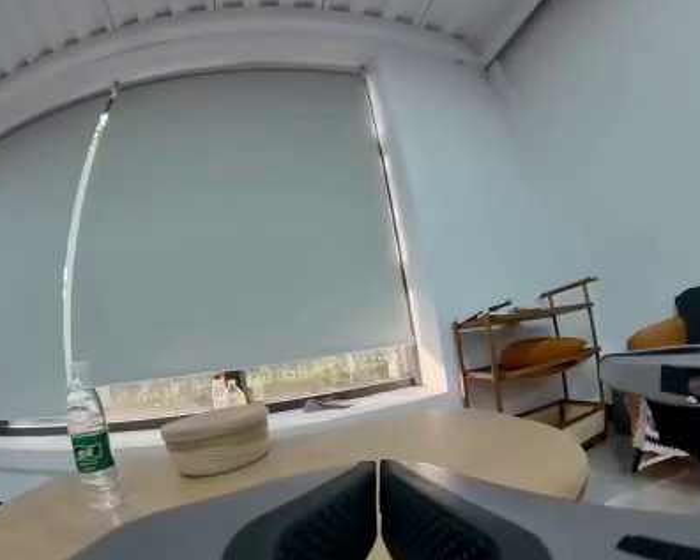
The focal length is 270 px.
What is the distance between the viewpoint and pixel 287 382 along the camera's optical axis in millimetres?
1361

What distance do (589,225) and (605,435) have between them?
1.290 meters

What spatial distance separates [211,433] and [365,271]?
3.776ft

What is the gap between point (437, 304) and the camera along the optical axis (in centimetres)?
126.0

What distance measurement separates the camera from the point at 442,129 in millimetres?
1650

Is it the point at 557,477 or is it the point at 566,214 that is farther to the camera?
the point at 566,214

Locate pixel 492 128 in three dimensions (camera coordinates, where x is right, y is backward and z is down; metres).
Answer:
(1.042, -1.800, -1.206)

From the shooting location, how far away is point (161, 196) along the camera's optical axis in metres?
1.385

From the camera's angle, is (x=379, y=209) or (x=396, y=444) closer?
(x=396, y=444)

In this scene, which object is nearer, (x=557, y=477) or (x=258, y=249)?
(x=557, y=477)

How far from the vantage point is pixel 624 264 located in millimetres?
1125

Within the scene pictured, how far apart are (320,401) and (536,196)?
199.9 cm

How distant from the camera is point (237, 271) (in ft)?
4.430

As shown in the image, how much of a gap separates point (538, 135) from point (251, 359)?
247.5 centimetres

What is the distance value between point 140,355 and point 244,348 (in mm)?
543

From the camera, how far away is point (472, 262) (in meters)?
1.382

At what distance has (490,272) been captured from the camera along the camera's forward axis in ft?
4.559

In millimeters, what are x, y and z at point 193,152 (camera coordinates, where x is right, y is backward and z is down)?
(-943, -1496, -783)

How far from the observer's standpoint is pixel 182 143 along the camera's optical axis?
1503 millimetres

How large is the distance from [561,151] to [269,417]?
2.496 metres

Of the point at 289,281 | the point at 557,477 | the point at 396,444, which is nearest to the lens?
the point at 557,477

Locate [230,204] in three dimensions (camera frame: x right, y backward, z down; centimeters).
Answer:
(-65.3, -144.4, -42.6)

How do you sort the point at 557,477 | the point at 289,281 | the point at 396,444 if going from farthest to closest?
the point at 289,281
the point at 396,444
the point at 557,477
